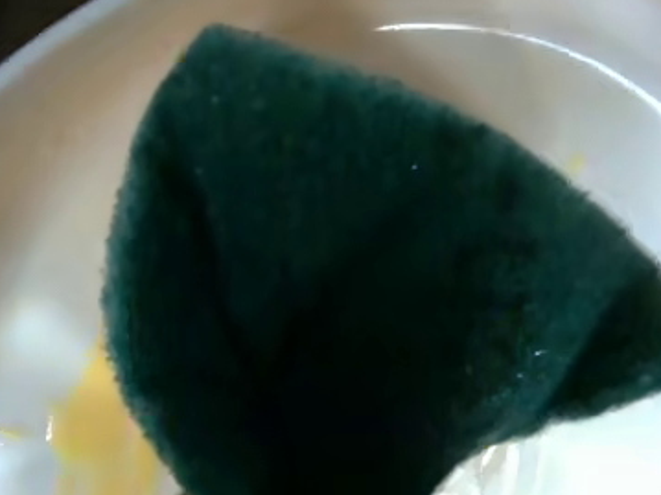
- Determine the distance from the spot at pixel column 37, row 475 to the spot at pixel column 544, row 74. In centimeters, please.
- It's about 10.3 cm.
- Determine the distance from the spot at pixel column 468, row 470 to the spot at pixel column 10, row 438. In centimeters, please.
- It's about 8.3 cm.
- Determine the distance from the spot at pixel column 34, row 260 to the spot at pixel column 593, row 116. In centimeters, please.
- It's about 9.2 cm.
